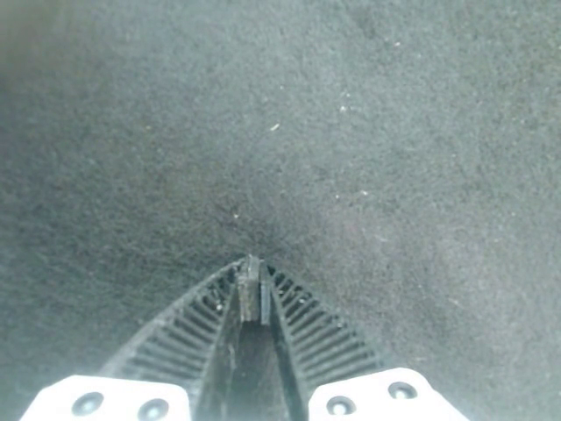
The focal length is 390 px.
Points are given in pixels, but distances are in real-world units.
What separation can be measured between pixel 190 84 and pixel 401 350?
0.367ft

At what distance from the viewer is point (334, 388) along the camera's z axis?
8.1 cm

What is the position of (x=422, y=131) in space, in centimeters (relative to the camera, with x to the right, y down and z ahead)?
(4.4, -2.7, 13.2)

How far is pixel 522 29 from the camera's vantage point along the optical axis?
0.429 feet

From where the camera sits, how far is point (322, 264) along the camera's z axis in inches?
5.21

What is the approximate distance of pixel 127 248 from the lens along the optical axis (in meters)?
0.13

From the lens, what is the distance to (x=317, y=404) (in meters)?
0.08

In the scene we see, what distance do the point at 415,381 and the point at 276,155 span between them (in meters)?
0.08

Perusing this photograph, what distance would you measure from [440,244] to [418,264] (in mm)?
10

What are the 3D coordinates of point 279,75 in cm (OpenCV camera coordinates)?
(-0.4, -4.4, 13.0)

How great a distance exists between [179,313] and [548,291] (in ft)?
0.39

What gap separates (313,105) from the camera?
13.0cm

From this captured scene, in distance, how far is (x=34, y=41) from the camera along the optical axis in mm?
127

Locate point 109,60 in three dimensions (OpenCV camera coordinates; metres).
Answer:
(-0.059, -0.049, 0.128)

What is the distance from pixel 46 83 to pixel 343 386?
0.417ft

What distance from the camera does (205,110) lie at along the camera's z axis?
0.425 ft

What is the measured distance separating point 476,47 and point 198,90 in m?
0.09

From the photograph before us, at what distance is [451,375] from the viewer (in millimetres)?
133
